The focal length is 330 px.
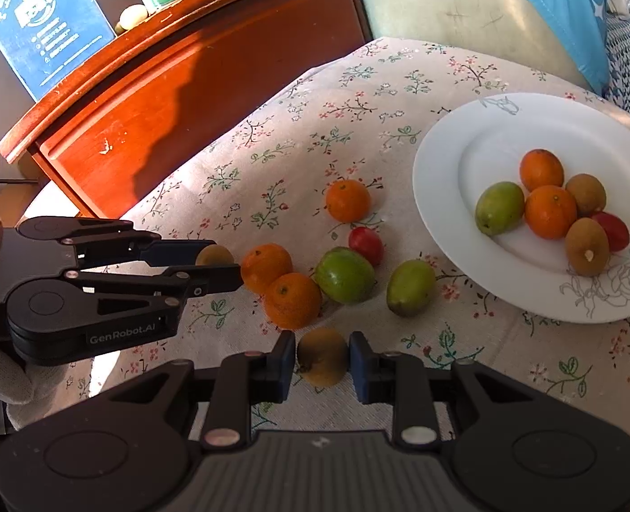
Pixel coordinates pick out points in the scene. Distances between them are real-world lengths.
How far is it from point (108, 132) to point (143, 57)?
9.0cm

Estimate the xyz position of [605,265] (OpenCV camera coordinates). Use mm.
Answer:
(159, 4, 131)

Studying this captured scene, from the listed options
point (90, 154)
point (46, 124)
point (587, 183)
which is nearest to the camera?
point (587, 183)

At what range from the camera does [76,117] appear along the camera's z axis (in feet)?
0.868

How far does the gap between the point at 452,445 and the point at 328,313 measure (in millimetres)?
141

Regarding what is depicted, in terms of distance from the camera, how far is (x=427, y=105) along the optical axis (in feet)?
0.908

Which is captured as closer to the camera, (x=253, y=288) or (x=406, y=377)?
(x=406, y=377)

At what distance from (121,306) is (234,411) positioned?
0.339 feet

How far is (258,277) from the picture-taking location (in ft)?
0.649

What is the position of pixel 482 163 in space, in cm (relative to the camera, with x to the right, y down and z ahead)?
(11.9, -6.7, 21.1)

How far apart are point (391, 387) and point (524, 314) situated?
10.7 cm

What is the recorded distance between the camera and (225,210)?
0.282 metres

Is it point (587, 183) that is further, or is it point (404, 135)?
point (404, 135)

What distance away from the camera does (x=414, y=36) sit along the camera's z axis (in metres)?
0.362

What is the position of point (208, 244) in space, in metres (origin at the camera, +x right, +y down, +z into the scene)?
(-0.076, -0.008, 0.231)

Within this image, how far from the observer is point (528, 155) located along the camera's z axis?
172 mm

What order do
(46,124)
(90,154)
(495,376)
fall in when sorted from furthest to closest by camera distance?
1. (90,154)
2. (46,124)
3. (495,376)

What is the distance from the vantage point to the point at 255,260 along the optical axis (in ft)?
0.661

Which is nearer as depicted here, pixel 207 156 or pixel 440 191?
pixel 440 191

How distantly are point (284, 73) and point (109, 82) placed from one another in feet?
0.707

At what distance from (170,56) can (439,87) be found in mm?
284

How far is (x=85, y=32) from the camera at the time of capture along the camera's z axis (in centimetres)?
27.1

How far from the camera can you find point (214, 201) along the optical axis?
295 millimetres
